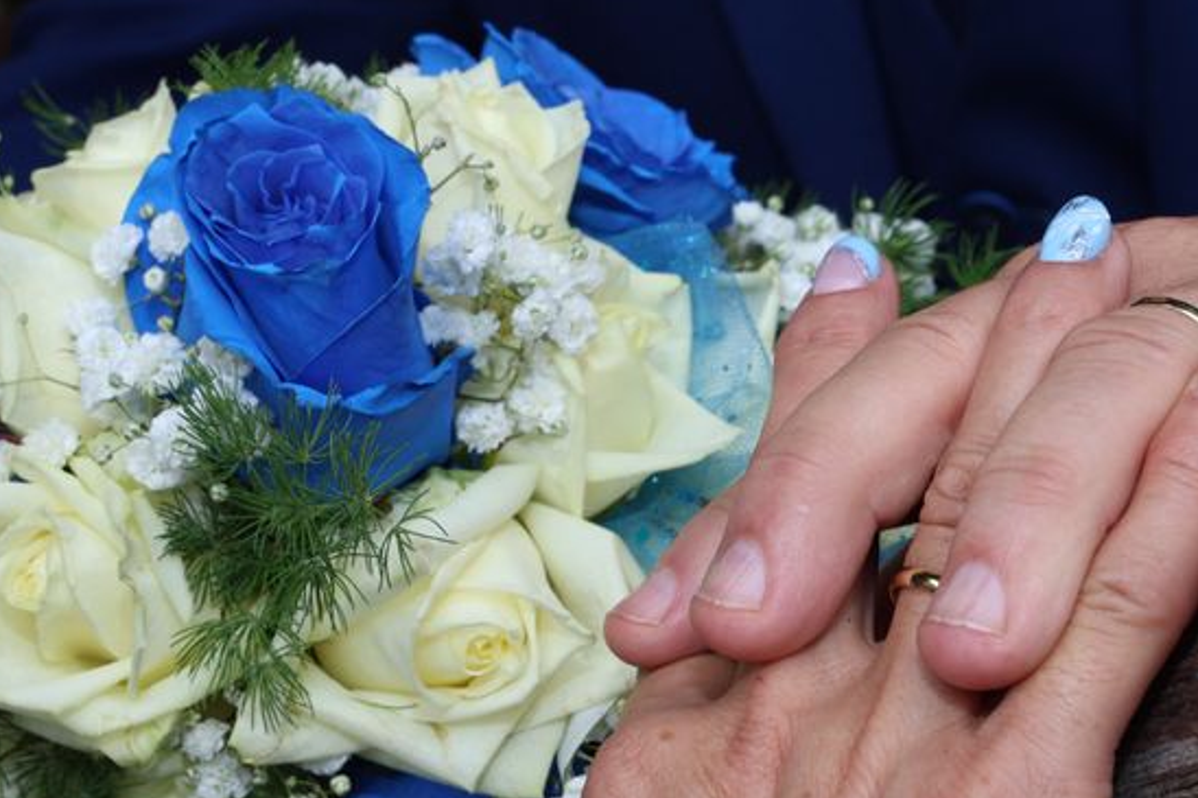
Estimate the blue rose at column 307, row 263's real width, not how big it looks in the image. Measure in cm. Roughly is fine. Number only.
5

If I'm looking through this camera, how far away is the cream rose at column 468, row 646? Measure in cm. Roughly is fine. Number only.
39

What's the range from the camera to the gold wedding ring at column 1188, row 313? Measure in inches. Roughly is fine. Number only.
14

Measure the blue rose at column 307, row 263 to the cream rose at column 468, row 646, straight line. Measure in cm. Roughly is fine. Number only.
6

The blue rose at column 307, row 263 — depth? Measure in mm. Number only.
379

